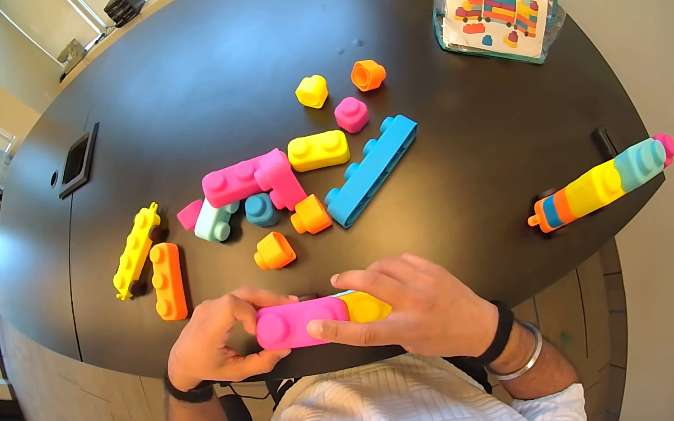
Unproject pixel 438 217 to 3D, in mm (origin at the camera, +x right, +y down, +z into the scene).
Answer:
(144, 12, 378)

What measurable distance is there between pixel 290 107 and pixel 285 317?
0.374 metres

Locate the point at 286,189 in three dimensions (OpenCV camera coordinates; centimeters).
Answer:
(-6.7, -2.7, 36.4)

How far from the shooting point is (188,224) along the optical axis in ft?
1.309

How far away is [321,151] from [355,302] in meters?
0.219

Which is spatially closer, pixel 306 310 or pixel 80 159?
pixel 306 310

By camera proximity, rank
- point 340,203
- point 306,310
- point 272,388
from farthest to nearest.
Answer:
point 272,388 → point 340,203 → point 306,310

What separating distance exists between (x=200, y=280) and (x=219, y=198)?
15.0 centimetres

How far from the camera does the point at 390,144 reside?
369 millimetres

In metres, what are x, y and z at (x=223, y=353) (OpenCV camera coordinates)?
(-0.108, 0.140, 0.228)

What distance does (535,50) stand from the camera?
38.2cm

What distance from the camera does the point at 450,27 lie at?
40.4cm

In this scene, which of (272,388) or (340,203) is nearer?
(340,203)

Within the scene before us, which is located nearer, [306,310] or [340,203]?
[306,310]

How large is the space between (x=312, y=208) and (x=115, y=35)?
263.9cm

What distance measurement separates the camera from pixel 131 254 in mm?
411

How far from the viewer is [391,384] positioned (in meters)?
0.317

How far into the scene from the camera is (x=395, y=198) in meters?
0.398

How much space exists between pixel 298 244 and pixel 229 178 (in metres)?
0.137

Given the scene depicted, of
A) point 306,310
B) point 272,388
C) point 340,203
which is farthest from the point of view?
point 272,388

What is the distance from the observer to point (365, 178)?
1.198ft

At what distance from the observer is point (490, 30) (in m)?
0.386

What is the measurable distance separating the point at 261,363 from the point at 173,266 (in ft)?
0.888
